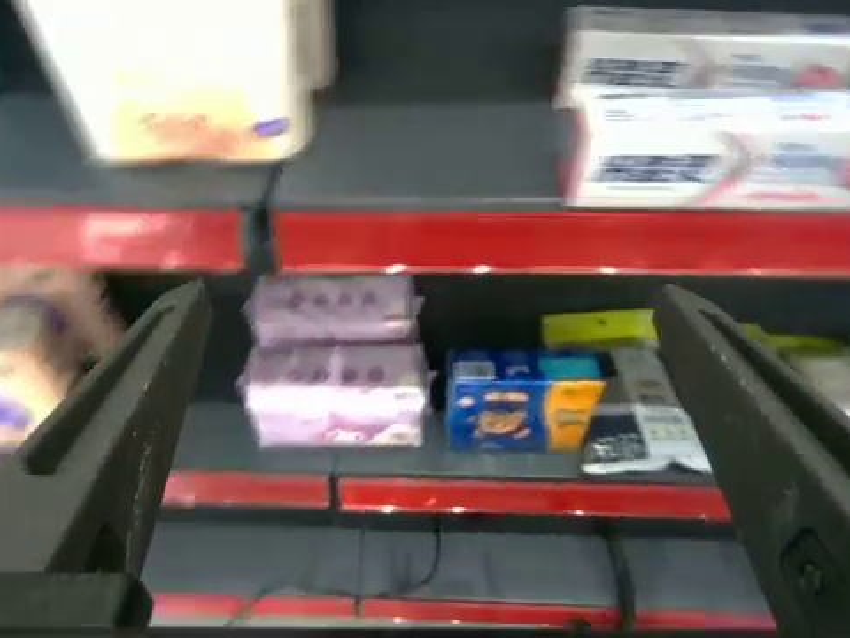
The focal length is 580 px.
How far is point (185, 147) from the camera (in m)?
0.39
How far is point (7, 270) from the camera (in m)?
0.65
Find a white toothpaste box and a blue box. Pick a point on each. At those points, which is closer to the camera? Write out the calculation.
White toothpaste box: at (682, 149), depth ≈ 33.4 cm
Blue box: at (525, 392), depth ≈ 60.8 cm
Comparison: 33.4 < 60.8
Answer: white toothpaste box
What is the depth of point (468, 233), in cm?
37.4
